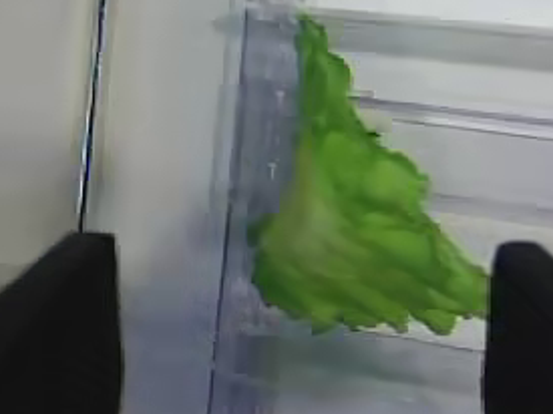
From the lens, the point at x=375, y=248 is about 10.1 in away.
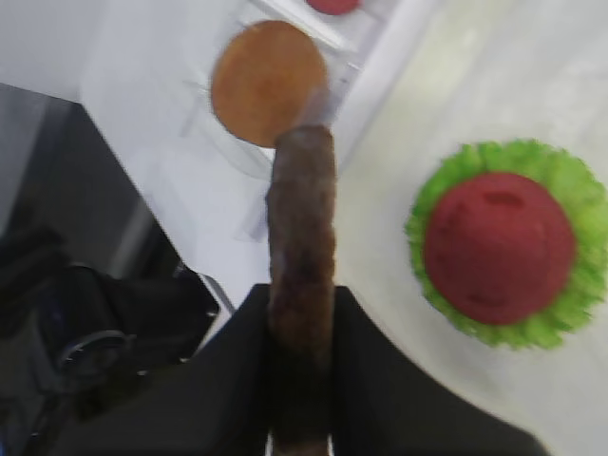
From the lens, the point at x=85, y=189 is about 27.6 in away.
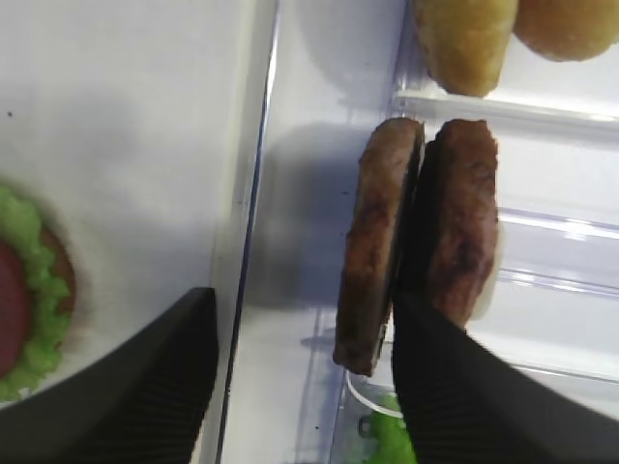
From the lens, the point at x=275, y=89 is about 8.5 in away.
